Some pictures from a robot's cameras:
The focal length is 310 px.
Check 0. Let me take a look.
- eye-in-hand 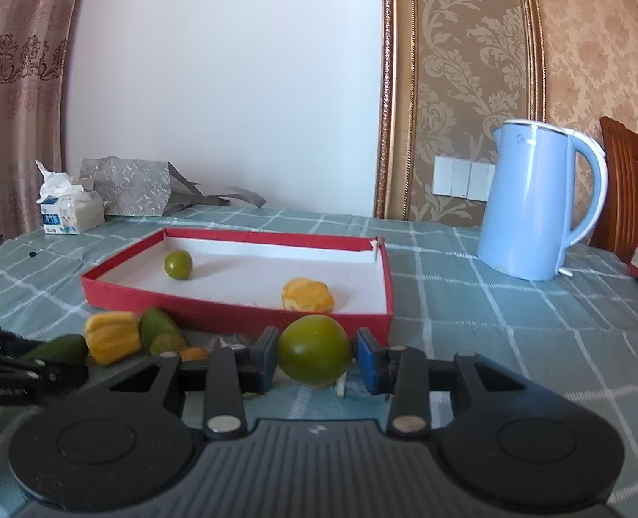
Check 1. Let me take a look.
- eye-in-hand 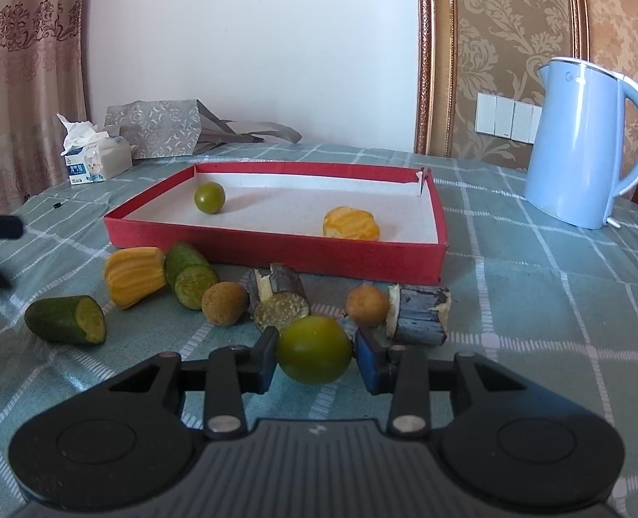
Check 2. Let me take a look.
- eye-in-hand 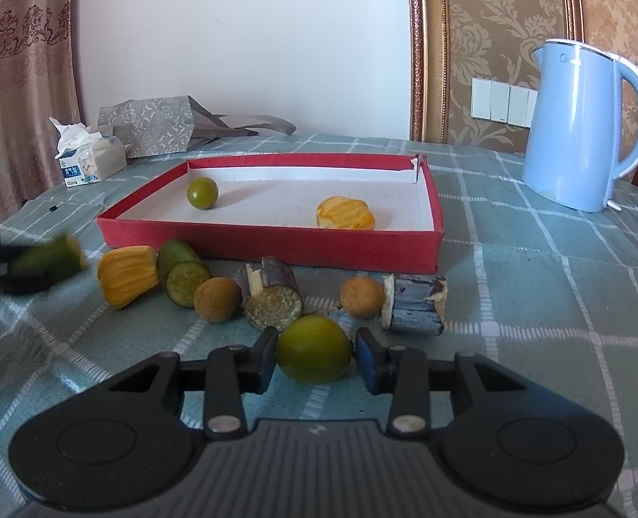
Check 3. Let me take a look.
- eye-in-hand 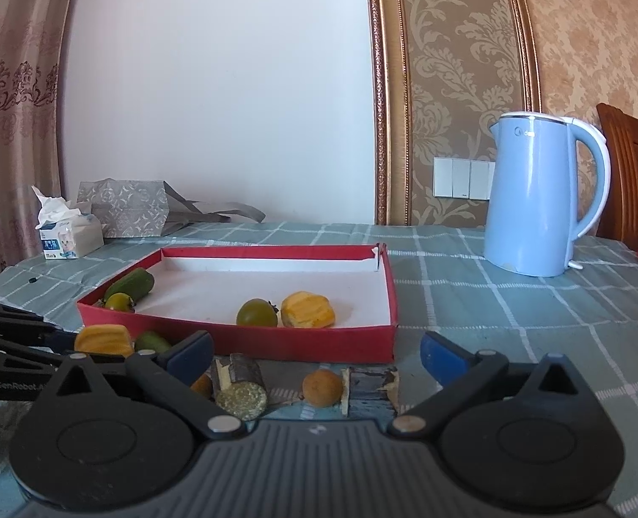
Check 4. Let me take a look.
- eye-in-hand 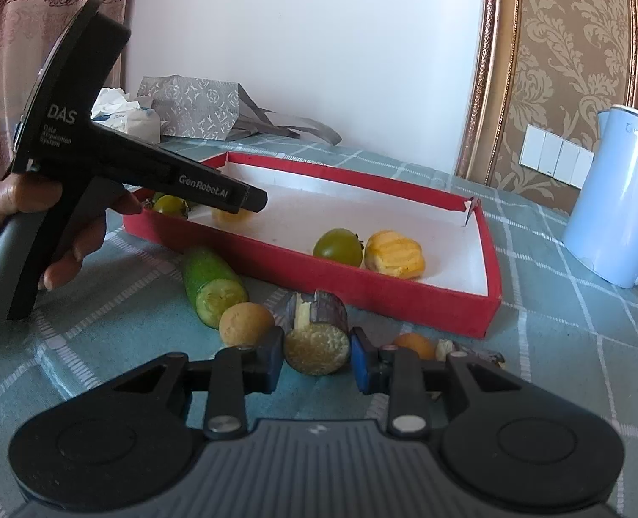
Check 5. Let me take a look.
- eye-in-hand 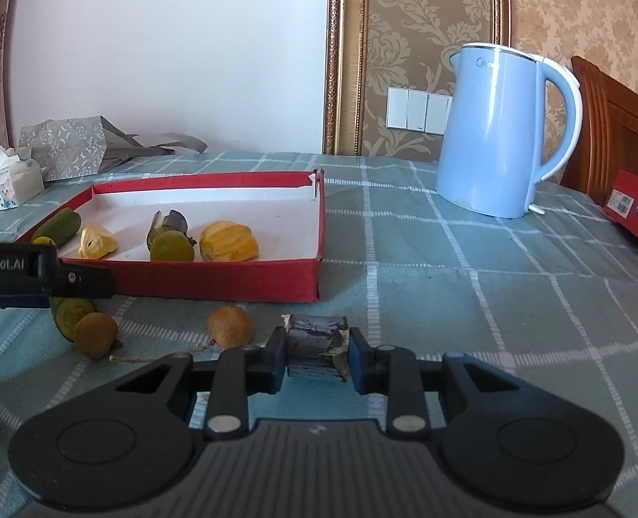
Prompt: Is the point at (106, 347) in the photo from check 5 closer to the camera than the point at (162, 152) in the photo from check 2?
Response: Yes.

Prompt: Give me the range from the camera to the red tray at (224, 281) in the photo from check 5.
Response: 201mm.

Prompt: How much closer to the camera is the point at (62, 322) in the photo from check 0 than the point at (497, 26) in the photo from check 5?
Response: 228mm.

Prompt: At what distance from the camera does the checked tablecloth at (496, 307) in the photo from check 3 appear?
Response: 309mm.

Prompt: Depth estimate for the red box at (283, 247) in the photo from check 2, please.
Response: 226mm.

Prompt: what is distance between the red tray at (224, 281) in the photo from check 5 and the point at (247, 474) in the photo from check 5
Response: 168mm.

